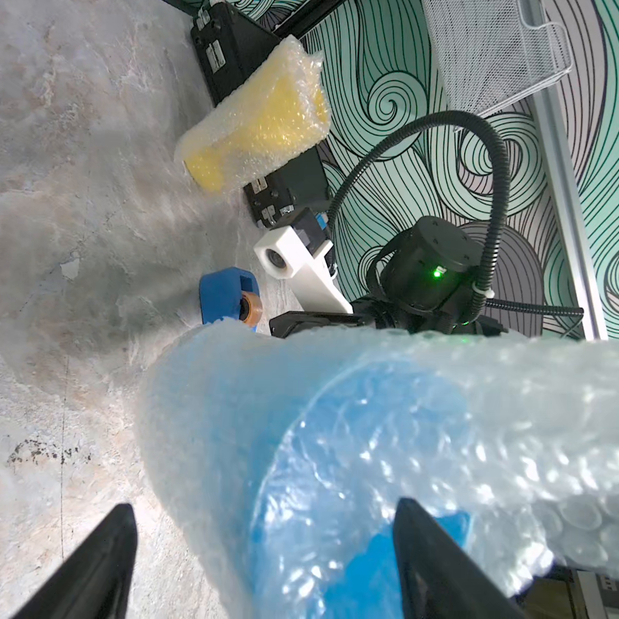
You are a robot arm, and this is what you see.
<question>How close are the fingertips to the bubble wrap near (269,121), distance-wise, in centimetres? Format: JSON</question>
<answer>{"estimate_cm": 36.4}</answer>
